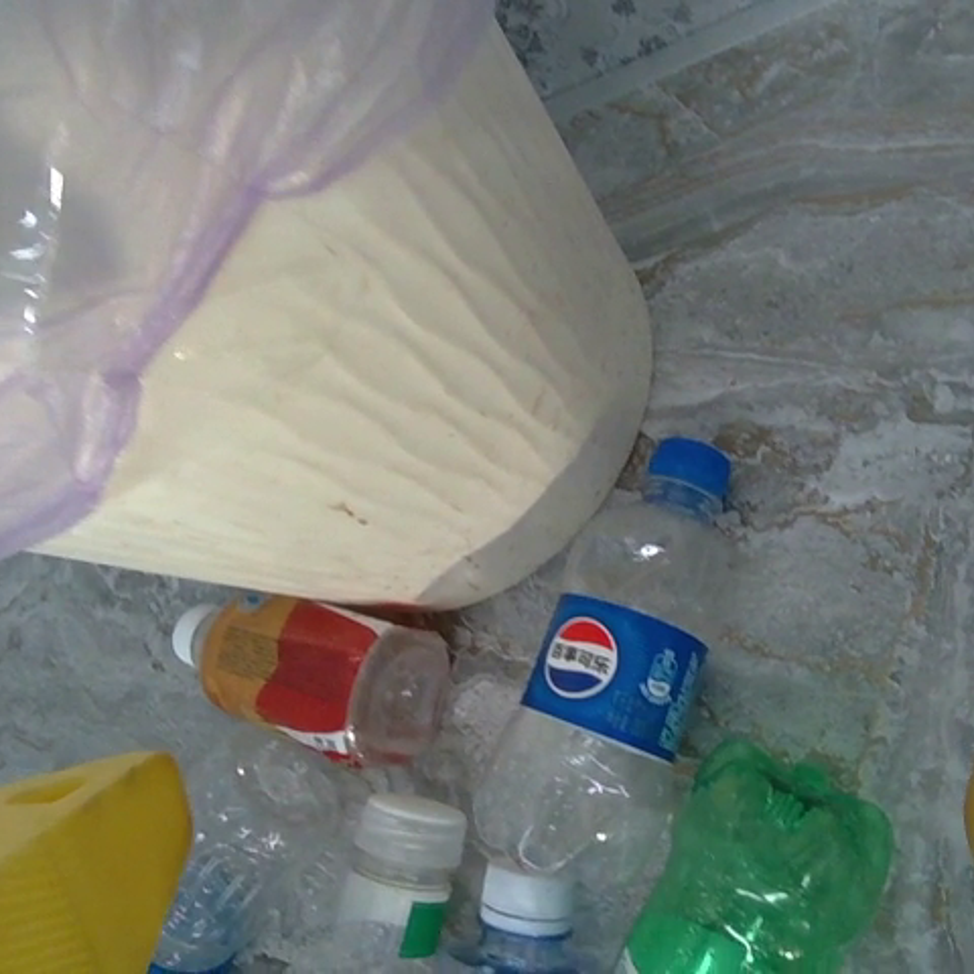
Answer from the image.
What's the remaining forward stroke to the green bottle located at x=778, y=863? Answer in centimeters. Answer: 8.4
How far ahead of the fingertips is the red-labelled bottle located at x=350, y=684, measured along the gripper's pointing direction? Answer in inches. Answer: 6.6
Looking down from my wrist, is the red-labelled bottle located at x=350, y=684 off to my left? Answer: yes
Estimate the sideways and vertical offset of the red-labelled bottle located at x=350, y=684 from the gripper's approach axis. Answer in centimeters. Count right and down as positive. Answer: (-8.4, +12.2)
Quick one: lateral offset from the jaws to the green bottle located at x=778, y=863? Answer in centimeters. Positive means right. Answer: +5.7
